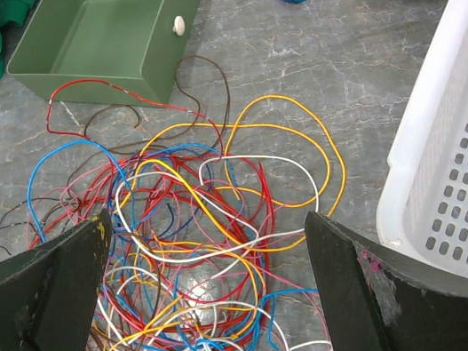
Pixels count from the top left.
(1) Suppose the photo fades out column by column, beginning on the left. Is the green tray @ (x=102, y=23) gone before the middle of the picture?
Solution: Yes.
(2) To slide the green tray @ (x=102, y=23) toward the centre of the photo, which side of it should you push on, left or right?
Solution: Left.
